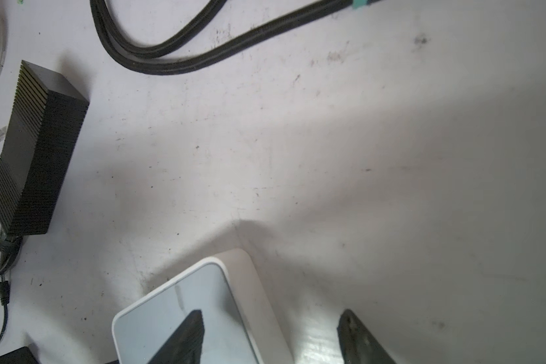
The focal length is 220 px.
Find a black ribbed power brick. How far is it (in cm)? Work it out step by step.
Location: (50, 107)
Edges: (16, 235), (57, 73)
Size in the image = √((57 − 16)² + (235 − 73)²) = 167 px
True size ≈ 14.9 cm
Depth = focal length × true size / size in the image = 220 × 14.9 / 167 = 19.6 cm
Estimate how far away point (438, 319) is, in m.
0.087
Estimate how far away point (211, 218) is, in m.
0.136
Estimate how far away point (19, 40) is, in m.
0.270
